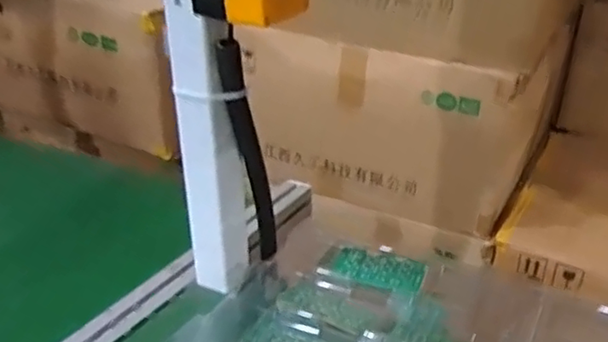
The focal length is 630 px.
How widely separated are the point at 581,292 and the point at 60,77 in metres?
0.960

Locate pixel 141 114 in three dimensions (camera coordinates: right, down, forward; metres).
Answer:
(-0.290, -0.099, 1.244)

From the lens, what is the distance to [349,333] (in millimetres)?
573

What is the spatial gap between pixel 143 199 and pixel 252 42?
12.93 inches

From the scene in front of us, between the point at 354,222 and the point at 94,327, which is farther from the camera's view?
the point at 354,222

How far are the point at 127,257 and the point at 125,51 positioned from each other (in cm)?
44.6

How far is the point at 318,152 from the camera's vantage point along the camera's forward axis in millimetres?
1081

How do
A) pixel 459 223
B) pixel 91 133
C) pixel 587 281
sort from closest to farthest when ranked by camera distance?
pixel 587 281
pixel 459 223
pixel 91 133

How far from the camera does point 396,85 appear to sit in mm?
953

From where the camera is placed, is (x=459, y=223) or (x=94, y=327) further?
(x=459, y=223)

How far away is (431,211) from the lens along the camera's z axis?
39.72 inches

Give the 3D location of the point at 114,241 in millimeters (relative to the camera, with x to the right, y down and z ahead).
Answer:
(-235, 93, 854)

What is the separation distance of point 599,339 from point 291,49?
0.641 metres

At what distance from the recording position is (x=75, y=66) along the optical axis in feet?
3.915

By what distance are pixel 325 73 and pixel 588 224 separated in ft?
1.662

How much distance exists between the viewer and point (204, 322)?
576 millimetres

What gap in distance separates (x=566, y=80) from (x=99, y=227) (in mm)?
981

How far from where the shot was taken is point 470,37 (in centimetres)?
89.5

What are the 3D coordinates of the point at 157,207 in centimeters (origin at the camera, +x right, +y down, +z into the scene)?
(-18.5, 5.0, 86.5)

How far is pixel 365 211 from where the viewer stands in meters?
1.068

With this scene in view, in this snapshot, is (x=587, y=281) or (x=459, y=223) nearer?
(x=587, y=281)

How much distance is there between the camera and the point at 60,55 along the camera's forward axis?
1.200 meters

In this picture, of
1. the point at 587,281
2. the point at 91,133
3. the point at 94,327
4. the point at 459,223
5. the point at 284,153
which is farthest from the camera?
the point at 91,133
